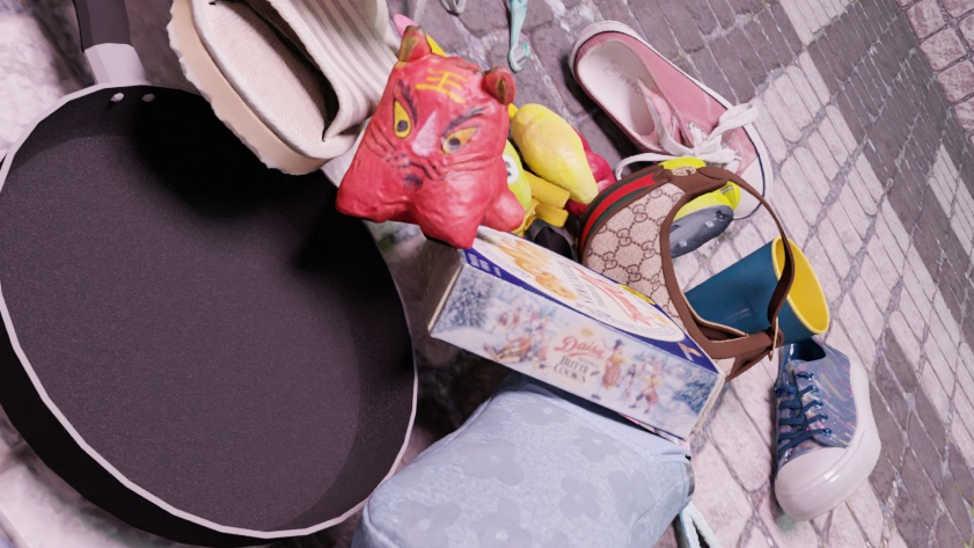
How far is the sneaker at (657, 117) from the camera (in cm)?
89.9
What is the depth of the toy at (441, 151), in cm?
53.0
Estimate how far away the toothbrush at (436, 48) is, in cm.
70.6
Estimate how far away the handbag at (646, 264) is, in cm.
70.9
